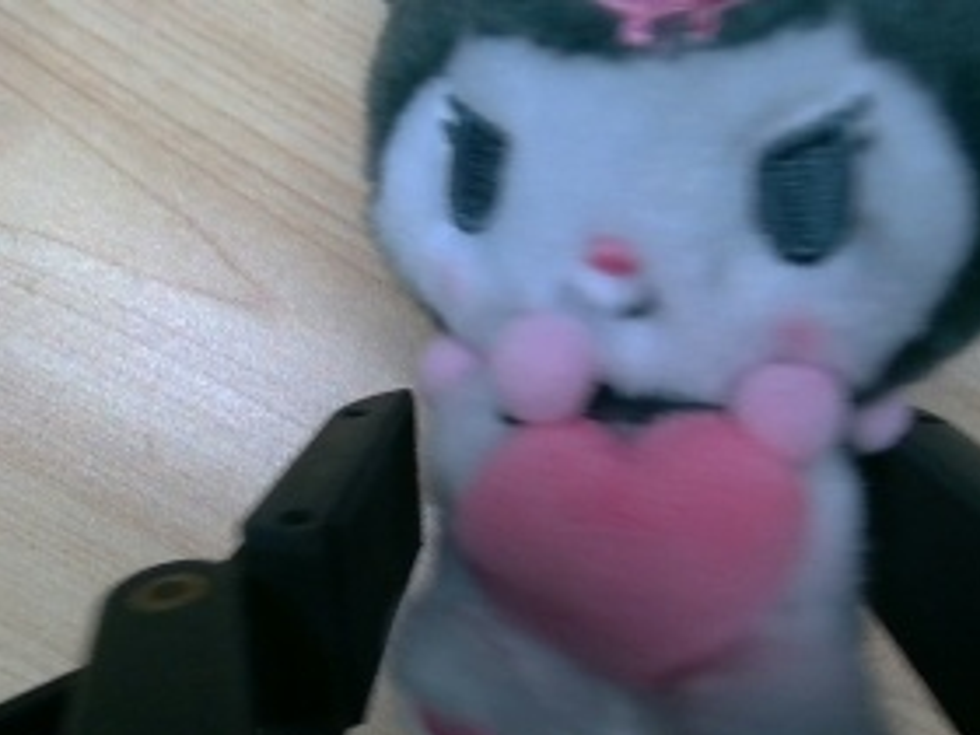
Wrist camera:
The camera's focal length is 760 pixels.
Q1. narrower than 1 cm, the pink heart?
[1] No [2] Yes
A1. [1]

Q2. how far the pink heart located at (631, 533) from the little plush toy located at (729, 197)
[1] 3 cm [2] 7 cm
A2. [1]

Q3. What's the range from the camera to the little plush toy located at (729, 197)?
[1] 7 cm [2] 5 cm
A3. [1]

